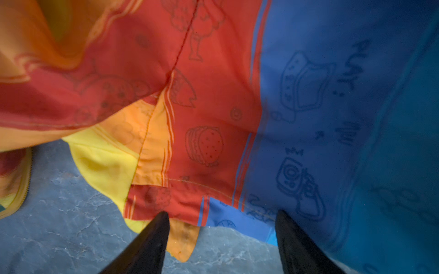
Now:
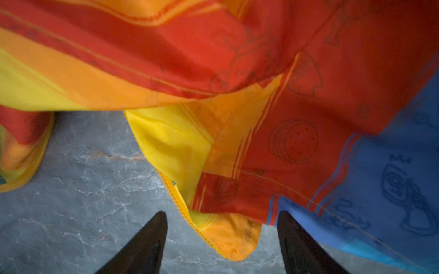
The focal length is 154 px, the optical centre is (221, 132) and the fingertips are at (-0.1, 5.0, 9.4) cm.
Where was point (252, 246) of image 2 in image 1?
[190, 247]
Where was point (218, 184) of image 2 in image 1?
[149, 193]
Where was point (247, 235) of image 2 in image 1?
[183, 237]
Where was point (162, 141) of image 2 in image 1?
[96, 161]
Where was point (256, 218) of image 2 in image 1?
[190, 221]
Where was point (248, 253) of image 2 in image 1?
[189, 254]
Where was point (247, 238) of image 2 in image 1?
[184, 239]
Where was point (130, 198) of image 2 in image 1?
[98, 212]
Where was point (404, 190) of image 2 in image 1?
[298, 181]
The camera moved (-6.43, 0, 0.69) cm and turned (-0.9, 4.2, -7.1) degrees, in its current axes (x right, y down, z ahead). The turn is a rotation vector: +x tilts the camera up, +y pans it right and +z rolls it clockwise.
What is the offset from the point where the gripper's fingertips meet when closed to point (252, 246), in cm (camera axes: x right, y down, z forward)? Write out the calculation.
In image 1: (190, 247)
Lens distortion: small
Corrected for the turn = (190, 247) rotated by (0.9, -4.2, 7.1) degrees = (164, 240)
Parallax in x = 164 - 252 = -88 px
Pixels from centre = 164 - 221 = -57 px
Depth = (focal length × move right - pixels from centre × move ahead) / parallax = (154 × (-6.43) - (-57) × 0.69) / (-88) = (-990.22 - (-39.33)) / (-88) = -950.89 / (-88) = 10.8 cm
Right of the camera ≈ 2.1 cm
Down from the camera ≈ 7.6 cm
Offset = (right, down, depth) - fingertips = (2.1, 7.6, 10.8) - (-0.1, 5.0, 9.4) = (2.2, 2.6, 1.4) cm
Between the fingers? no
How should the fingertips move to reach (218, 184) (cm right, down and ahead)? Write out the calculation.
In image 1: (149, 193)
Lens distortion: small
Corrected for the turn = (149, 193) rotated by (0.9, -4.2, 7.1) degrees = (128, 182)
Parallax in x = 128 - 218 = -90 px
Pixels from centre = 128 - 221 = -93 px
Depth = (focal length × move right - pixels from centre × move ahead) / parallax = (154 × (-6.43) - (-93) × 0.69) / (-90) = (-990.22 - (-64.17)) / (-90) = -926.05 / (-90) = 10.3 cm
Right of the camera ≈ -0.2 cm
Down from the camera ≈ 3.3 cm
Offset = (right, down, depth) - fingertips = (-0.2, 3.3, 10.3) - (-0.1, 5.0, 9.4) = (-0.1, -1.7, 0.9) cm
Between the fingers? no
